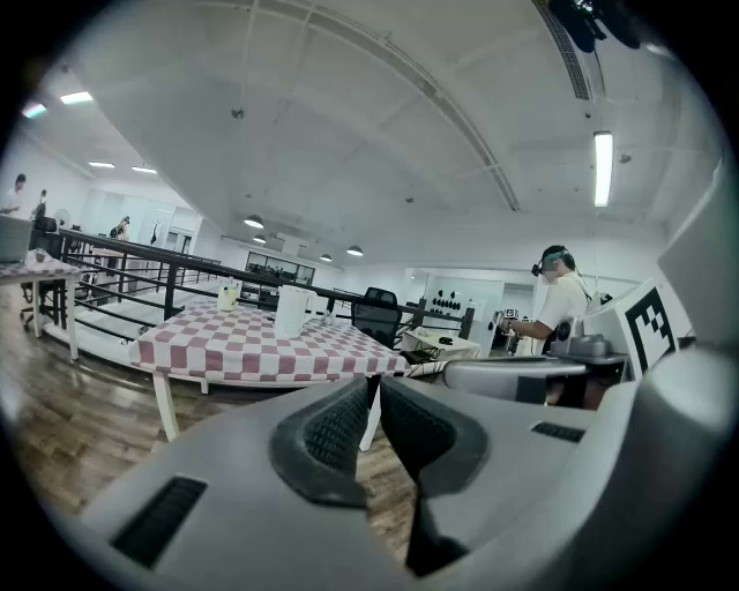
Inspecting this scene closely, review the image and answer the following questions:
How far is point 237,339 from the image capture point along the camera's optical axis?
60.3 cm

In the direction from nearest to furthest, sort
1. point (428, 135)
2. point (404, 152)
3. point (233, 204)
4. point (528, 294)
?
point (428, 135)
point (404, 152)
point (528, 294)
point (233, 204)

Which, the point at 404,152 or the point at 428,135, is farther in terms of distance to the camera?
the point at 404,152

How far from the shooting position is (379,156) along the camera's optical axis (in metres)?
2.717

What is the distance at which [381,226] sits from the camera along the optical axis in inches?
214.14

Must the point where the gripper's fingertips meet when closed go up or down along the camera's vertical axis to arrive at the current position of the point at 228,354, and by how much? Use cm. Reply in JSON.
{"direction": "down", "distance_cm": 16.2}

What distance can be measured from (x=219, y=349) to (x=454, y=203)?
4.492 meters

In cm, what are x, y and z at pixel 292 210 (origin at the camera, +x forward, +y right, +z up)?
(513.6, -254.2, 275.2)

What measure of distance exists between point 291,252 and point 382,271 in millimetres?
3550

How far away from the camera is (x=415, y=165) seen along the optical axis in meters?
2.738

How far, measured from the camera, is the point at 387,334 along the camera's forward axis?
64.16 inches

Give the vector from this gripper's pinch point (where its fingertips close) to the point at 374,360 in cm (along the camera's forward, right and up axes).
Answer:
(74.5, 1.5, -28.5)

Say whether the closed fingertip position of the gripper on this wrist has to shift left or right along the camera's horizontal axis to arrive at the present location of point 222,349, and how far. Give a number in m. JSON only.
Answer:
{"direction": "left", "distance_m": 0.532}

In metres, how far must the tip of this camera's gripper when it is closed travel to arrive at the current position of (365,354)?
0.810

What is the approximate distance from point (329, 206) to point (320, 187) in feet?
2.679

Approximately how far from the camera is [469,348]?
6.855ft

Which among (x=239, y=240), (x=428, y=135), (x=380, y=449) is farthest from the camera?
(x=239, y=240)

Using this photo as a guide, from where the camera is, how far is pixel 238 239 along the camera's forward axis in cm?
548.6

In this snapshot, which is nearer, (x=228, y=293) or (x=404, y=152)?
(x=228, y=293)

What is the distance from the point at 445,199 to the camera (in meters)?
3.448

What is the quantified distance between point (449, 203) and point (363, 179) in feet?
6.687

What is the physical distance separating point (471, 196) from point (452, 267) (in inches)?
65.42

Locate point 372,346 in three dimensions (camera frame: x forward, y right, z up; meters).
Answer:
(1.052, 0.013, -0.326)

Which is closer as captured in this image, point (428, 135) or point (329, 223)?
point (428, 135)

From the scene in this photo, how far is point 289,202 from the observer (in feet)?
15.292

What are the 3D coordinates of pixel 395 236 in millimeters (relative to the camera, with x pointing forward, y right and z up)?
(5332, 798, 1848)

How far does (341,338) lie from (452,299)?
5303 mm
